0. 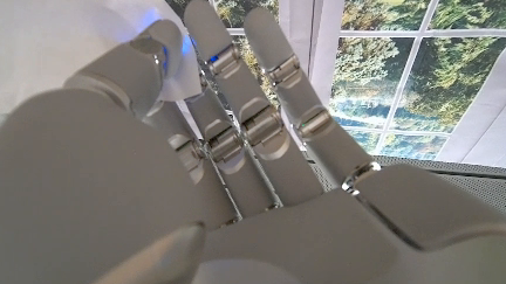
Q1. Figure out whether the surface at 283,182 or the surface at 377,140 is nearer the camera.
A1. The surface at 283,182.

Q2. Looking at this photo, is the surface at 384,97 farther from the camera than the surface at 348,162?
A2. Yes.

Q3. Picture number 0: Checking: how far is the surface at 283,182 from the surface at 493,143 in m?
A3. About 0.624 meters.

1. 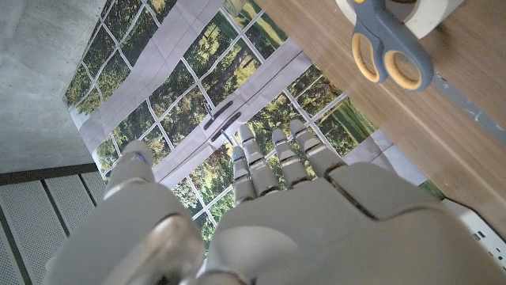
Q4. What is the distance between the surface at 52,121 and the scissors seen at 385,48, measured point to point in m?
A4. About 1.489 meters.

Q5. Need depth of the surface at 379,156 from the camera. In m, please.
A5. About 0.439 meters.

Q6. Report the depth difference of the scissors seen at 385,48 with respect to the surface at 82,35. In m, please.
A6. About -0.632 meters.

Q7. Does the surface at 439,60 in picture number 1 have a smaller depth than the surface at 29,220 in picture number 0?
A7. No.

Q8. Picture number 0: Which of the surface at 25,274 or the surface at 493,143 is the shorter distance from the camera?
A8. The surface at 25,274.

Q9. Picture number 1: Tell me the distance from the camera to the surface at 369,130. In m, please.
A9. About 0.448 meters.

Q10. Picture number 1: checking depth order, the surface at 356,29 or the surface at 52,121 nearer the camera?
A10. The surface at 356,29.

